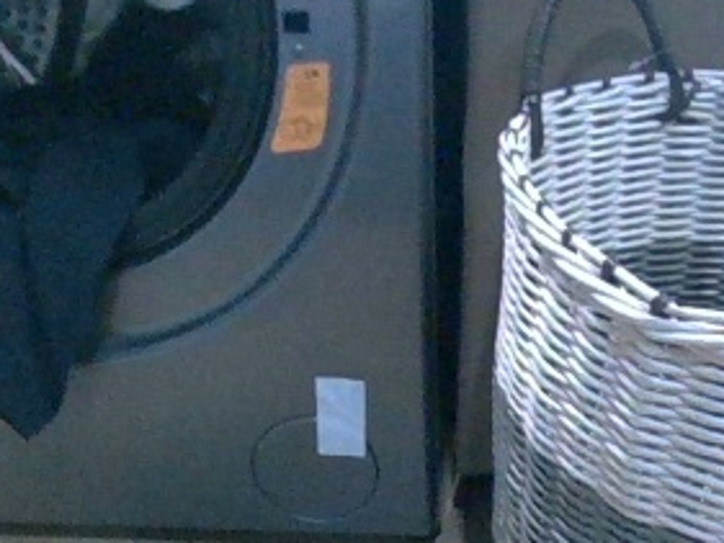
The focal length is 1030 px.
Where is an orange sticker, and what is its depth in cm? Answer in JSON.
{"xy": [305, 119], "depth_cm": 73.6}
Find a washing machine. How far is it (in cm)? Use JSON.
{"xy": [297, 382], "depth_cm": 83.7}
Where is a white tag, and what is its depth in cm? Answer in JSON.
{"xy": [343, 438], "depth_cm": 85.9}
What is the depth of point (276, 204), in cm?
76.8
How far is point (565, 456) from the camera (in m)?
0.553
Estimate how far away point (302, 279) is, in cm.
79.2
